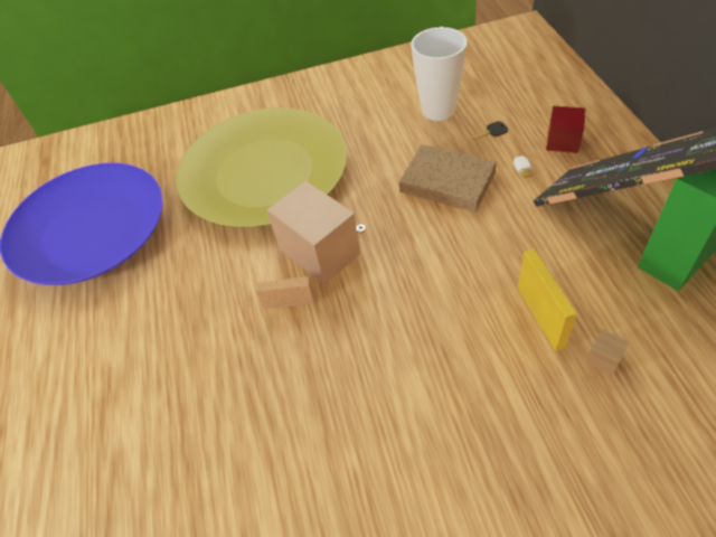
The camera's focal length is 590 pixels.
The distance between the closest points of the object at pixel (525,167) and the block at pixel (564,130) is 4 cm.
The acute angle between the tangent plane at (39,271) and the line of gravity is 62 degrees.
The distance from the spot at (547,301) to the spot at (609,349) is 7 cm.
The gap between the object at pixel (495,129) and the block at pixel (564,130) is 5 cm.
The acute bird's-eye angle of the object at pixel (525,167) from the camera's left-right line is 79 degrees.
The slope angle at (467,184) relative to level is 0 degrees.
